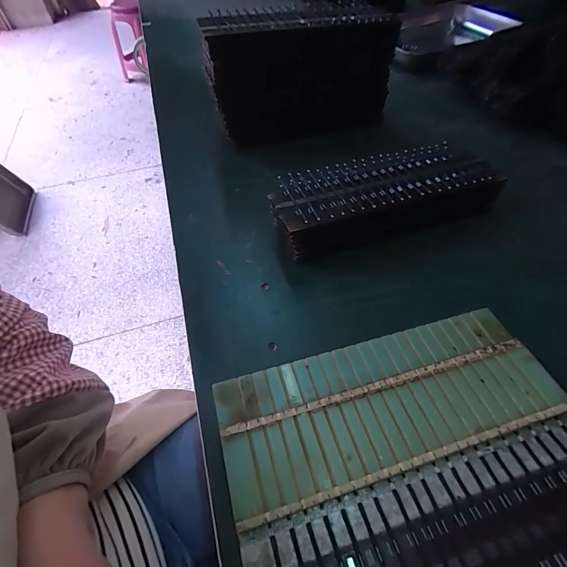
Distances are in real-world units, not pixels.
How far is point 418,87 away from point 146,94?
2376mm

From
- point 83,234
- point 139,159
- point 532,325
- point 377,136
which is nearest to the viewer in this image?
point 532,325

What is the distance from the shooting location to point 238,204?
16.43 inches

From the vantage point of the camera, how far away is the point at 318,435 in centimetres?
23.8

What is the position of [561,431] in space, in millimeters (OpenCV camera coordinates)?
(210, 111, 241)

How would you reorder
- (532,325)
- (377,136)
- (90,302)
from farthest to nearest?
(90,302), (377,136), (532,325)

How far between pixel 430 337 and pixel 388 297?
5.4 centimetres

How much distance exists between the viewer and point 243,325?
308mm

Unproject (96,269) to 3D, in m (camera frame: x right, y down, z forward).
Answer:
(-0.778, -0.056, 1.335)

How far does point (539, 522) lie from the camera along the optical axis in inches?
8.14

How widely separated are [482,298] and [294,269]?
0.19 meters

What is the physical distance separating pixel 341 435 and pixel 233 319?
14.2cm

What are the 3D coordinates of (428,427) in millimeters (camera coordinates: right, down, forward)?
(109, 108, 240)

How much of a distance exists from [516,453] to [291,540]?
0.17 metres

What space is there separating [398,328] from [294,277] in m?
0.12

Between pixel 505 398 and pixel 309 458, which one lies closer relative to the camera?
pixel 309 458

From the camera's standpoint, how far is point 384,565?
19.5 cm

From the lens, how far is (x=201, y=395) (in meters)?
0.26

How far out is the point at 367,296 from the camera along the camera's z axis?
0.33m

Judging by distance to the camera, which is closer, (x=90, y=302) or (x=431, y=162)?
(x=431, y=162)

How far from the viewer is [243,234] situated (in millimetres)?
382

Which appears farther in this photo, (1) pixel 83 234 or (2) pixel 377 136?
(1) pixel 83 234

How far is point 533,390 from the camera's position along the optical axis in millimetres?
256
